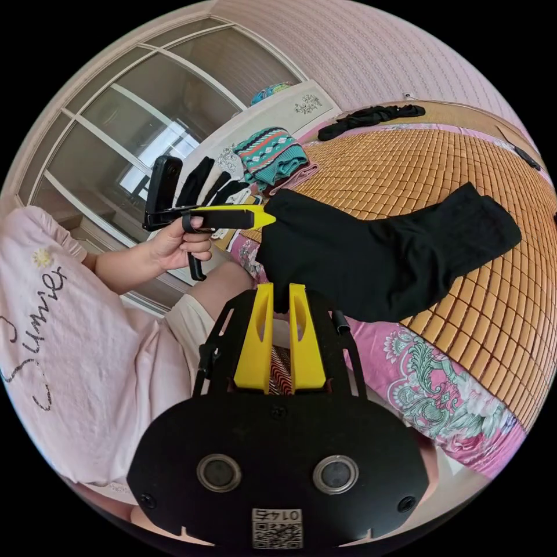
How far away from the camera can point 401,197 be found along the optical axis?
1.065 ft

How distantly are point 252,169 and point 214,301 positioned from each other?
2.120 feet

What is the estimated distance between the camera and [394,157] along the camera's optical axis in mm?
399

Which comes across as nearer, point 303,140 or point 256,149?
point 256,149

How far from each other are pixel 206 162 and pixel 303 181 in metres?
0.468

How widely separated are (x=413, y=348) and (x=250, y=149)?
3.237ft

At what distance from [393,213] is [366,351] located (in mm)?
332

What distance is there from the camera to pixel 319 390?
0.056 meters

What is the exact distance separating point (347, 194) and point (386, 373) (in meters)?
0.511

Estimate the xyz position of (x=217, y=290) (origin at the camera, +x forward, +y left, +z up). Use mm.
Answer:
(562, 212, -23)

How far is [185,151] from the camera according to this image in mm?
1001

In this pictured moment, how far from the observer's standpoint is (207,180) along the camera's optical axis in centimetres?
66.0

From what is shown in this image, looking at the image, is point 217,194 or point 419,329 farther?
point 217,194

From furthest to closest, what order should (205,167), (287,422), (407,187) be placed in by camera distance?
1. (205,167)
2. (407,187)
3. (287,422)

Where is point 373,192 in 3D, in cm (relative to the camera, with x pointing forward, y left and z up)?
(39.5, -29.4, 27.3)

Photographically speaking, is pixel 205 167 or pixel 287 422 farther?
pixel 205 167

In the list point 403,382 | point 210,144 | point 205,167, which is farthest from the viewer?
point 210,144

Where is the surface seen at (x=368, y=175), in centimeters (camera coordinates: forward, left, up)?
(44.0, -32.1, 37.6)

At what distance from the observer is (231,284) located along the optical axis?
0.606 metres

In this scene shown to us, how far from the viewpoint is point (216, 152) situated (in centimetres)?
102.3

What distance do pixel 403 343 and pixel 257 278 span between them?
1.599ft

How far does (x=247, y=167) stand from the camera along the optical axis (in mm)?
689

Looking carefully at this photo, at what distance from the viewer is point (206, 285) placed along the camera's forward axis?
0.561 metres
